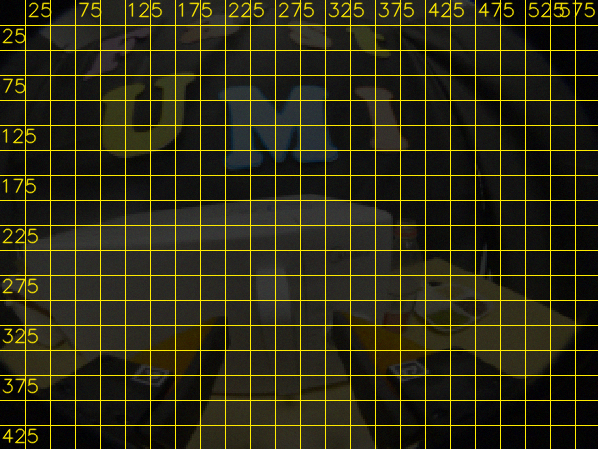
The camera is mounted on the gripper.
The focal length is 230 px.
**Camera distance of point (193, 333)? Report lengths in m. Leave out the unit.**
0.111

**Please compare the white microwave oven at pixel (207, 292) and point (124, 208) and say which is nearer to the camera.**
white microwave oven at pixel (207, 292)

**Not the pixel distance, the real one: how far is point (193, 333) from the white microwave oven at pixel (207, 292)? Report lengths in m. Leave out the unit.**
0.058

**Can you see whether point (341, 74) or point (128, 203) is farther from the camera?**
point (341, 74)

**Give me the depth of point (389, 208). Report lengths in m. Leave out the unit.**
0.703

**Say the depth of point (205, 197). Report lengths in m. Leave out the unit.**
0.581

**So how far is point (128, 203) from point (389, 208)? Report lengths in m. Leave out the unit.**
0.812

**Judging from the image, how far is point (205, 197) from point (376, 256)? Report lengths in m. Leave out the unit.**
0.530

